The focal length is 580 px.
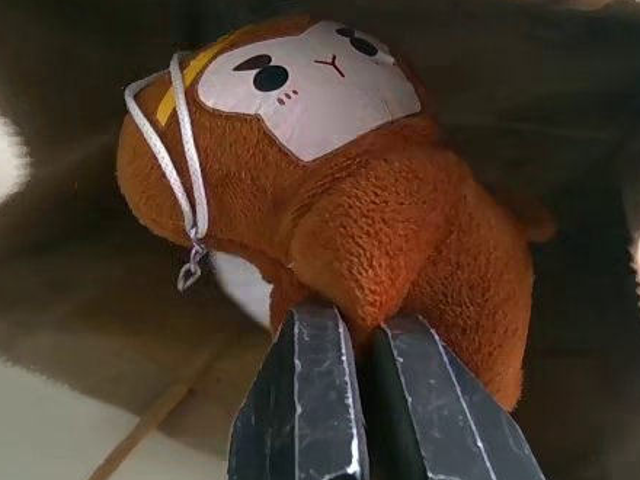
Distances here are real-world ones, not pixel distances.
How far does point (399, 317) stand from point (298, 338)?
0.066ft

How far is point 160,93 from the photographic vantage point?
0.438ft

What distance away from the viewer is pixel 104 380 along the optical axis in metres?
0.172

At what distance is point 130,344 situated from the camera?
180mm

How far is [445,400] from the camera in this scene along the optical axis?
0.219 ft

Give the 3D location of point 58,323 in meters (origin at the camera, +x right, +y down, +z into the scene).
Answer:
(-0.084, 0.027, 0.181)

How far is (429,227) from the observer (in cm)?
10.2

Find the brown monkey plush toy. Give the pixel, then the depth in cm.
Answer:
(339, 179), 10.4 cm

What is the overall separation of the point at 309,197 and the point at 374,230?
16 mm

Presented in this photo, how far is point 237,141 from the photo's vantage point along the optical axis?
117mm

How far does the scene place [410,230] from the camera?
0.321 ft

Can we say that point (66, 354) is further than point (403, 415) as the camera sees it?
Yes

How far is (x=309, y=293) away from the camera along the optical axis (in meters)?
0.099

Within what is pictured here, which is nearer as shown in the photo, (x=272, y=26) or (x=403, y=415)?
(x=403, y=415)

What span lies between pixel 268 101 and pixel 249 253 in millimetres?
33

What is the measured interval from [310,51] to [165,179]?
4.3cm

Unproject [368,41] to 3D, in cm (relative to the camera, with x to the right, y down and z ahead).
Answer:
(1.1, -4.6, 13.5)
